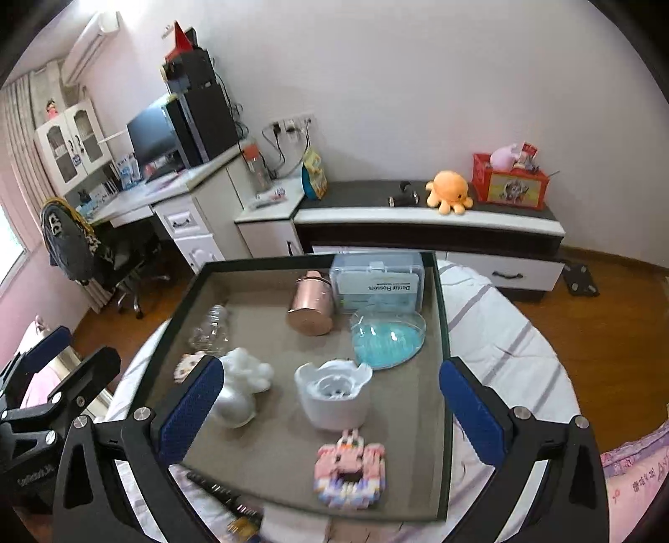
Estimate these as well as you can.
(1) Looking at this photo, what's the depth of the surface at (311,96) in cm?
Solution: 95.7 centimetres
(2) What distance separates the surface at (369,157) from the camera in cm?
Solution: 112.8 centimetres
(3) Measure how far the surface at (352,476) and the surface at (290,232) are from each other. Answer in cm.
Solution: 104.8 centimetres
